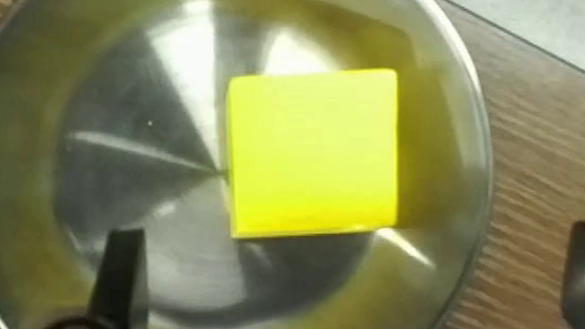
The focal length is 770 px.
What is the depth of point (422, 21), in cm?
19.5
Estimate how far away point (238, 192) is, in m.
0.194
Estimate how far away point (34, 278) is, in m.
0.207
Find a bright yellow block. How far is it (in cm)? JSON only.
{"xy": [312, 121], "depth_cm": 19.1}
